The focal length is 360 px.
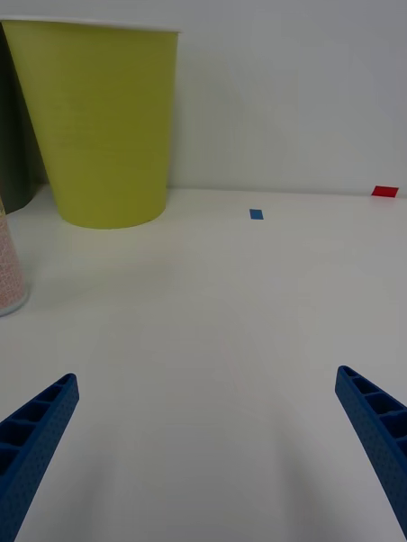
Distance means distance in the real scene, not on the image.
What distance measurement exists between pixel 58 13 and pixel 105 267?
1.261ft

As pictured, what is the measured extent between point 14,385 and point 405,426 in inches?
9.85

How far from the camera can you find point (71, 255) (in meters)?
0.42

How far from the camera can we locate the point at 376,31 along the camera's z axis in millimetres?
507

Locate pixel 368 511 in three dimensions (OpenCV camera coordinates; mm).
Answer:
(92, 135, 191)

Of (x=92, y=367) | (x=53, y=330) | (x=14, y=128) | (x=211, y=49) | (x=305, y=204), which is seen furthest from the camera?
(x=305, y=204)

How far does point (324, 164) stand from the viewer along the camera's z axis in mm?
607

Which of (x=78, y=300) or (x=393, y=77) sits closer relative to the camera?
(x=78, y=300)

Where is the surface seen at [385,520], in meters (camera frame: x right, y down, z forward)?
(0.100, 0.137, 0.188)

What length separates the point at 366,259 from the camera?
43.9 cm

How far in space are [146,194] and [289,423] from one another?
34.4 centimetres

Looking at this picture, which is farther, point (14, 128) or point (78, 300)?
point (14, 128)

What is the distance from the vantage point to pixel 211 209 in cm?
55.2

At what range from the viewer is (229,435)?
0.23 meters

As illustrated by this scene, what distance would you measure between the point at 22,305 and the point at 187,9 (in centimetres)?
45.5

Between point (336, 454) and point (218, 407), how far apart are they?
0.267 ft

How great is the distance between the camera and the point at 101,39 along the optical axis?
347mm

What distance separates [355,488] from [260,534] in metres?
0.06

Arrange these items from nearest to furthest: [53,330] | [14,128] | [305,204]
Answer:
[53,330] < [14,128] < [305,204]

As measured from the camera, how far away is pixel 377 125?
1.878 feet

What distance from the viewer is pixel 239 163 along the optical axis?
23.85 inches

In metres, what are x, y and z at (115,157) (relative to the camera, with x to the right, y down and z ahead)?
(-0.104, -0.136, 0.424)

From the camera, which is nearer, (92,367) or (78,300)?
(92,367)
